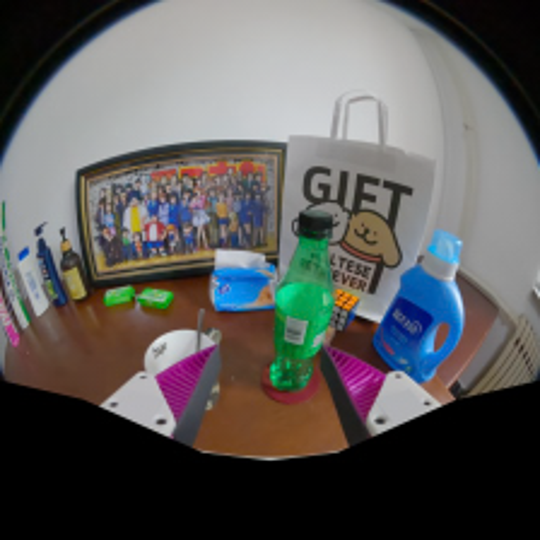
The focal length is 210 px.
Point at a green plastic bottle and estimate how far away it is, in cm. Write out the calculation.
Pixel: (304, 300)
Opposite edges: (275, 298), (333, 302)
Apparent span = √((333 - 275)² + (302 - 298)²) = 58 px
Physical span ≈ 5.7 cm
Distance from the camera = focal length × physical span / apparent span = 210 × 5.7 / 58 = 20.6 cm
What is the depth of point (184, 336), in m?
0.254
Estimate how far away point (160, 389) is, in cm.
8.3
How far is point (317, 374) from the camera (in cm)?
30.1
